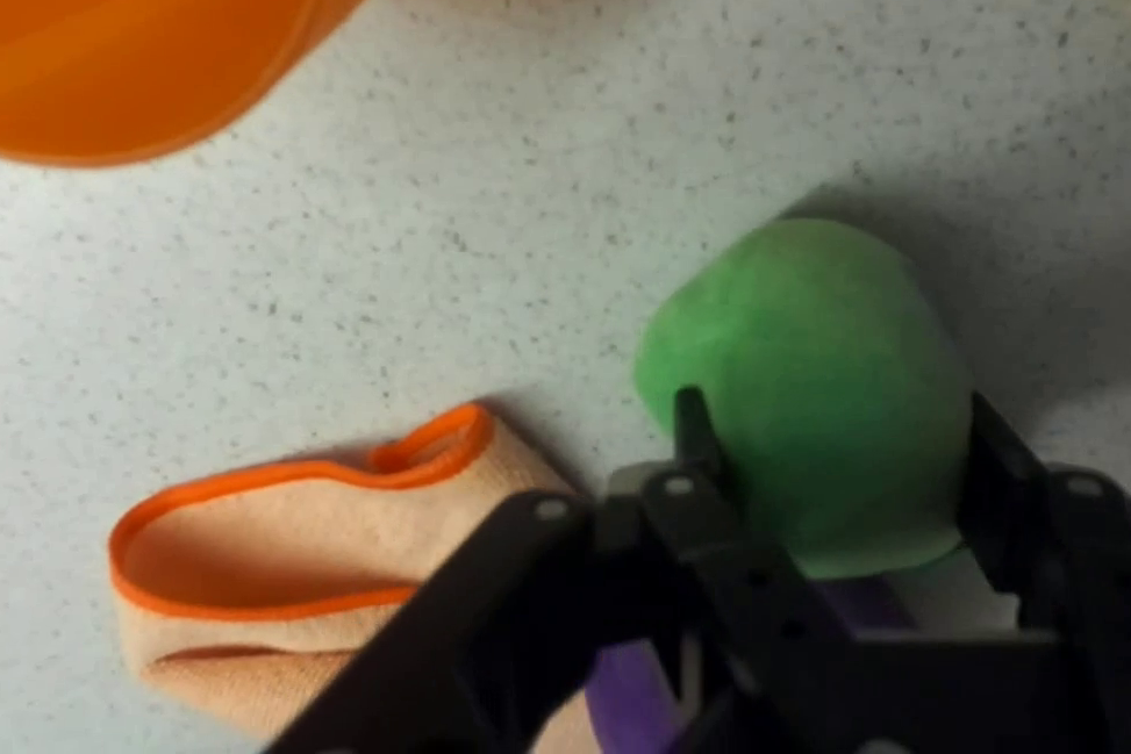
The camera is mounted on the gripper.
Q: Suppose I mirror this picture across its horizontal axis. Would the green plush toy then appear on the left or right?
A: Right
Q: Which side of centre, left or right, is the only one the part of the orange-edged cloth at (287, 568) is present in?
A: Left
